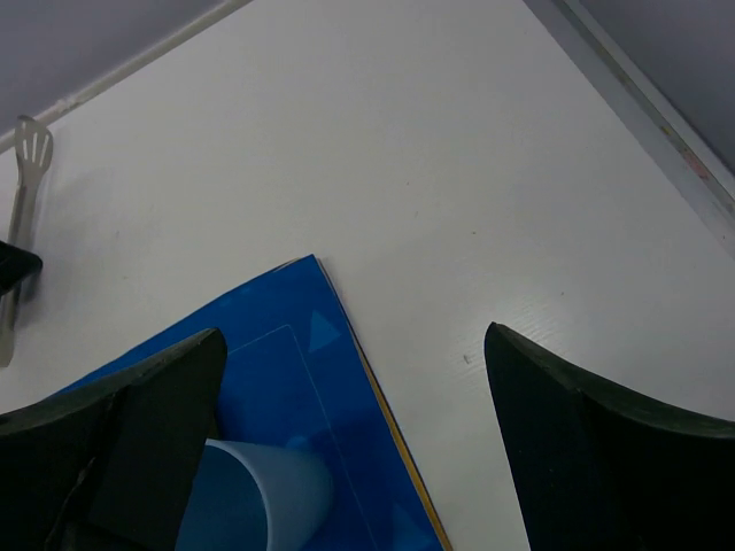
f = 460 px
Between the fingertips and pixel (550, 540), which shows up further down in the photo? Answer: pixel (550, 540)
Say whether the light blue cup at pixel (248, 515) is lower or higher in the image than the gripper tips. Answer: lower
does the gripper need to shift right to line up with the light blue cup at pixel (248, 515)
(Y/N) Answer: N
